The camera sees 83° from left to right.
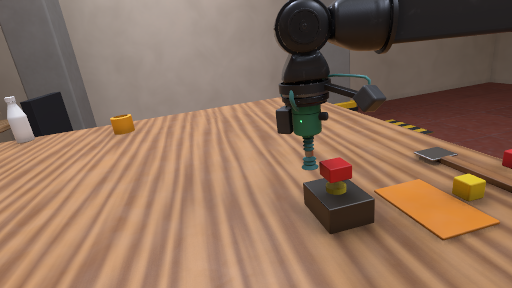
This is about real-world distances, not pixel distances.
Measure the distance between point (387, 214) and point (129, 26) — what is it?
354.7 cm

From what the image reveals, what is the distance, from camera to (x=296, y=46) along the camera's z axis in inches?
13.65

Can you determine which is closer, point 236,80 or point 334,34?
point 334,34

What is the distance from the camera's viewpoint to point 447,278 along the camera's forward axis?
0.31m

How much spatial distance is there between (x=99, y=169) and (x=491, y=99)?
4.56m

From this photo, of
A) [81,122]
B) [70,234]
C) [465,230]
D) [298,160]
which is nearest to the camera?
[465,230]

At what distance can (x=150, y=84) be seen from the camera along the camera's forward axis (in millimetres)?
3479

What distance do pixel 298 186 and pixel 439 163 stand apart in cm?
28.0

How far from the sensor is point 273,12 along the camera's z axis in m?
3.58

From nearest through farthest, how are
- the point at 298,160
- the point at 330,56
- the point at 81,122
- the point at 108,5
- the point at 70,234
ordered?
the point at 70,234 < the point at 298,160 < the point at 81,122 < the point at 330,56 < the point at 108,5

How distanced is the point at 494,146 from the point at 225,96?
278.0 centimetres

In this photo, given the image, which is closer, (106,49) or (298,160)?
(298,160)

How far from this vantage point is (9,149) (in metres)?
1.08

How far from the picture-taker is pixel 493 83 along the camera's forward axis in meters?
4.58

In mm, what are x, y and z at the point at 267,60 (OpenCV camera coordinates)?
(148, -1073, 3736)

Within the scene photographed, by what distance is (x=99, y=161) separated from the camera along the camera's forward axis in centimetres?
82.2

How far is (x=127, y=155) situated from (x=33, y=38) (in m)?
2.05

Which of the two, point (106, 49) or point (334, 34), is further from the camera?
point (106, 49)

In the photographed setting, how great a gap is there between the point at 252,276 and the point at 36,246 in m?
0.36

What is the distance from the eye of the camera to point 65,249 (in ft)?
1.45

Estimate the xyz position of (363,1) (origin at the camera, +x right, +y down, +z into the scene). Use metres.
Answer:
(0.123, -0.163, 0.332)

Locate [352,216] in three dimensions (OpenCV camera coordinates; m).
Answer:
(0.133, 0.100, 0.400)

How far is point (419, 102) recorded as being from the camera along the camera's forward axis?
13.125 feet
